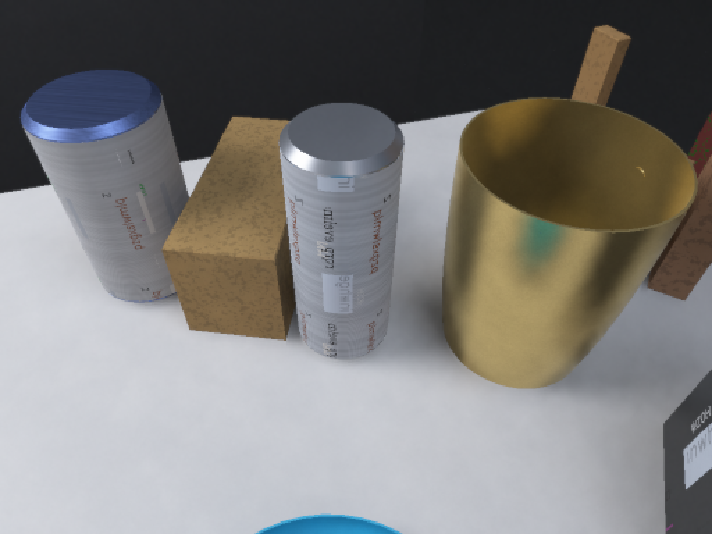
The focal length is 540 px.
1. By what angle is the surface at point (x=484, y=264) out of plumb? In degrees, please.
2
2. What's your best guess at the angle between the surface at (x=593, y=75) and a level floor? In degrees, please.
90
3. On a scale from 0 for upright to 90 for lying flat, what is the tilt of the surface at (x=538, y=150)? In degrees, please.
1
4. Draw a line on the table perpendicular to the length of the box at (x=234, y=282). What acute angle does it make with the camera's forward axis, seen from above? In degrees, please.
83
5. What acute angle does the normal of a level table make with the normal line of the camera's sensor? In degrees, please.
44
